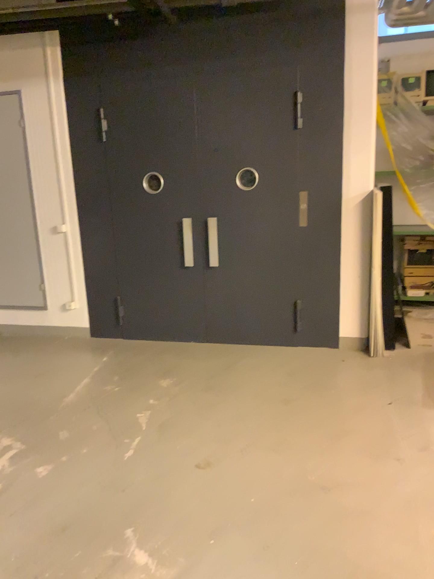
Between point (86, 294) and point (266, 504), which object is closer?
point (266, 504)

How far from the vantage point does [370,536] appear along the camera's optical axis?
2.09 meters

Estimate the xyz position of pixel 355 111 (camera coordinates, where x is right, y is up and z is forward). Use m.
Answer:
(1.13, 1.40, 3.91)

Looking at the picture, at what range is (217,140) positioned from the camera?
13.9 feet

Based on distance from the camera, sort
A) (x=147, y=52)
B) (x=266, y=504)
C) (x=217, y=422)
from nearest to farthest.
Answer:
(x=266, y=504) < (x=217, y=422) < (x=147, y=52)

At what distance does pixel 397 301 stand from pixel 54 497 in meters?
3.16

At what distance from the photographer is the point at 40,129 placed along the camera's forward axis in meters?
4.59

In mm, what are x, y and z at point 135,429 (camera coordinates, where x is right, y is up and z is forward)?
(-514, -937, 3076)

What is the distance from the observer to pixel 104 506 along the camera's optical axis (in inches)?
92.5

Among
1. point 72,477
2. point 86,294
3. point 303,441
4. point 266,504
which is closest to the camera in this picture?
point 266,504

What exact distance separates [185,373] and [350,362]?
140 cm

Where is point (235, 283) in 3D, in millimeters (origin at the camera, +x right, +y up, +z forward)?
(177, 4, 4484)

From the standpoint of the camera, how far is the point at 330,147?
13.2 feet

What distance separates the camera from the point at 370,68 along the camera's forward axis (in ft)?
12.6

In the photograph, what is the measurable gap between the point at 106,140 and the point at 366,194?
2.40m

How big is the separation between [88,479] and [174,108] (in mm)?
3115

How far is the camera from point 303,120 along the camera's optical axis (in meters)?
4.02

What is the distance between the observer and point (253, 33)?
3.99 meters

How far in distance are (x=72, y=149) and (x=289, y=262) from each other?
90.7 inches

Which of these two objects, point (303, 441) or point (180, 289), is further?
point (180, 289)

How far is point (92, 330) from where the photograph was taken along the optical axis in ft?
16.0

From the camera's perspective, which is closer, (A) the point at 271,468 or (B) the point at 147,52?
(A) the point at 271,468

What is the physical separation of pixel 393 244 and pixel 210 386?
6.54 feet
